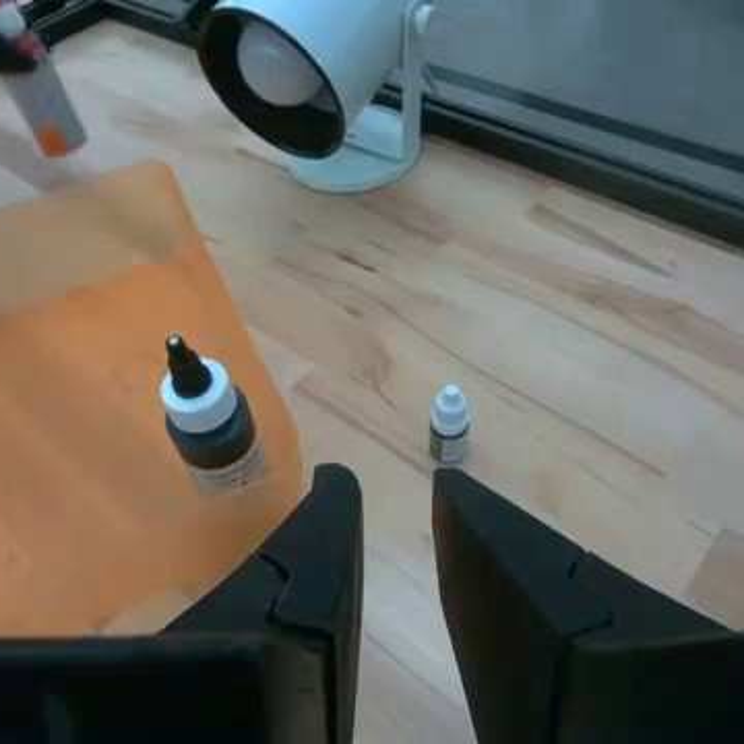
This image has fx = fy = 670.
How far does the white cap located at (451, 401) sit from the gripper fingertips, in centimetres? Number only.
20.9
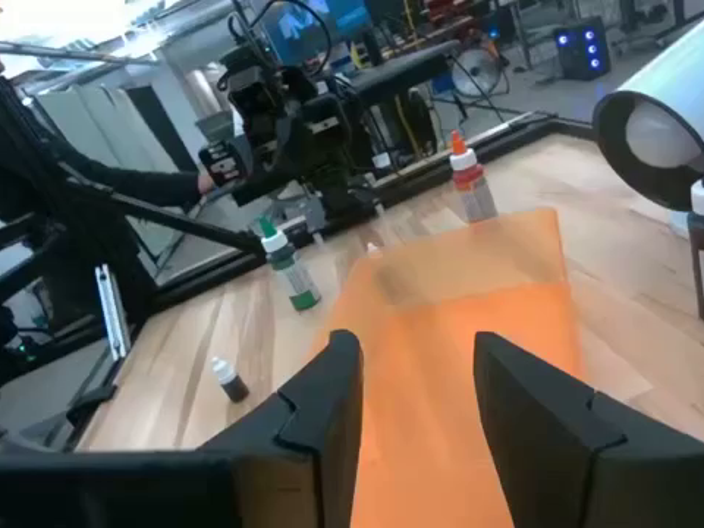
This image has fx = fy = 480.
How far does the orange sheet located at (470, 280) sit from the gripper fingertips, in centimetres? Number only.
35.7
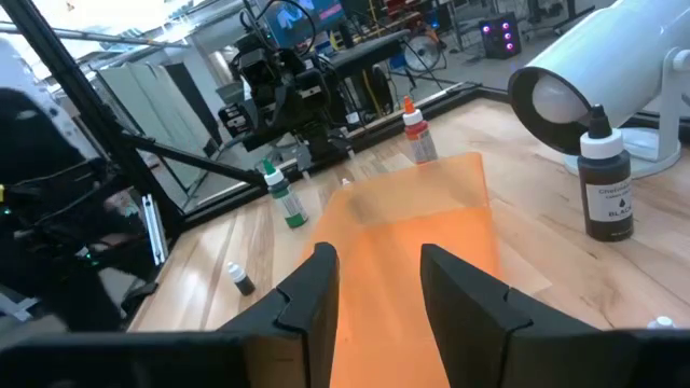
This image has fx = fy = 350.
How far does the orange sheet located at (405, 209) sit from the gripper fingertips, in centimetres? Number only.
36.2
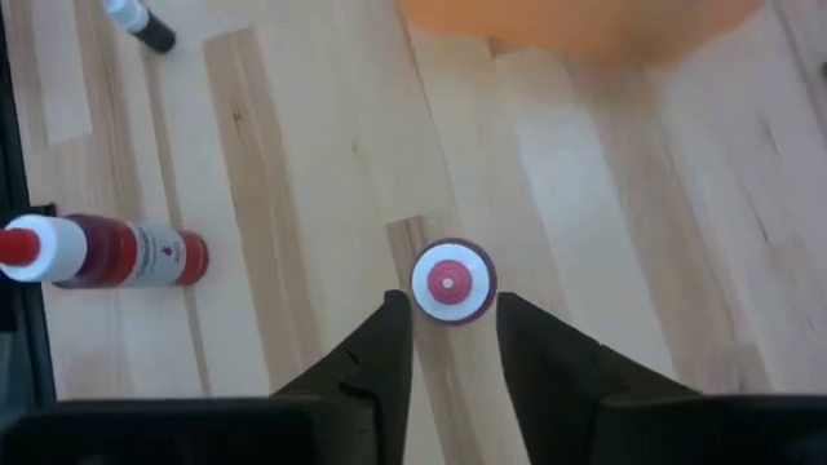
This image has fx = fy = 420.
How far does the cap located at (56, 264) sit from the gripper fingertips, in centimetres? Number only.
16.9
